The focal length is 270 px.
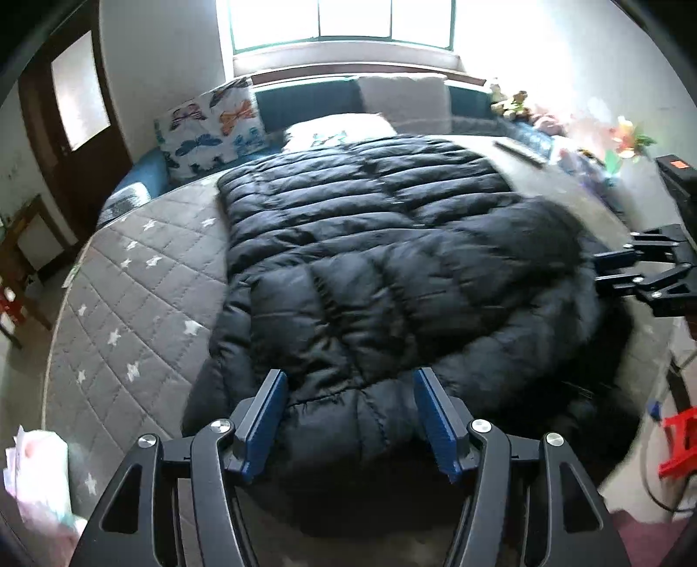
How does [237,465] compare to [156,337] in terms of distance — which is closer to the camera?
[237,465]

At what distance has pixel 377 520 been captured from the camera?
0.529 feet

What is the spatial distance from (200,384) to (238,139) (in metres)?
1.749

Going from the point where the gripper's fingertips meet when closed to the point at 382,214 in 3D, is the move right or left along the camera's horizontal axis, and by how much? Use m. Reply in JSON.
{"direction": "right", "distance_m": 0.043}

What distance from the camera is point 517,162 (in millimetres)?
575

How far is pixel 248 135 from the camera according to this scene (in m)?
1.399

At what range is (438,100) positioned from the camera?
1.536m

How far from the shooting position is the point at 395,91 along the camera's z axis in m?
1.463

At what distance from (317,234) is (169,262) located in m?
0.250

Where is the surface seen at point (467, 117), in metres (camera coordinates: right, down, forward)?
(1.021, -1.586, 1.738)

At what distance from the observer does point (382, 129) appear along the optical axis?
1.398 meters

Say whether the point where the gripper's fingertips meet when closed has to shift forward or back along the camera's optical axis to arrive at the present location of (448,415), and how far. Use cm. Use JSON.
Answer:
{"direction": "back", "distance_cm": 4.5}

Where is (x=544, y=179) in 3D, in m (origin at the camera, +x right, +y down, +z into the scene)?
(0.525, -0.328, 0.522)

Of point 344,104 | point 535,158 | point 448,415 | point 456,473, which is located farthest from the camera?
point 344,104

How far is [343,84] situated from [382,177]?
1663mm

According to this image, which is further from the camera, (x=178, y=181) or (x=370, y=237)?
(x=178, y=181)

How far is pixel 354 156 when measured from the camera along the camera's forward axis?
1.451ft

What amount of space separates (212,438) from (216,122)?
1.847 meters

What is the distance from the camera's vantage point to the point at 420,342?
0.189 meters

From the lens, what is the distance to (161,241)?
1.245 ft

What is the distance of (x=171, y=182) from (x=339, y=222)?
168.4 centimetres

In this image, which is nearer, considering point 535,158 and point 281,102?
point 535,158

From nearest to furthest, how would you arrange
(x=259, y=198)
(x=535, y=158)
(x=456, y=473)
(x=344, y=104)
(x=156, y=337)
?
(x=456, y=473), (x=156, y=337), (x=259, y=198), (x=535, y=158), (x=344, y=104)

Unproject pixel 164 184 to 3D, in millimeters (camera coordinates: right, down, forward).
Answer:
(-1129, -718, 1232)

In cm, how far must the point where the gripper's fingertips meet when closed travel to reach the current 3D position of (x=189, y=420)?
12.5

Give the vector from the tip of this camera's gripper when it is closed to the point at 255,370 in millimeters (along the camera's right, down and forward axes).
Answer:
(-66, 13, 45)

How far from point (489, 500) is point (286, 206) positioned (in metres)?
0.362
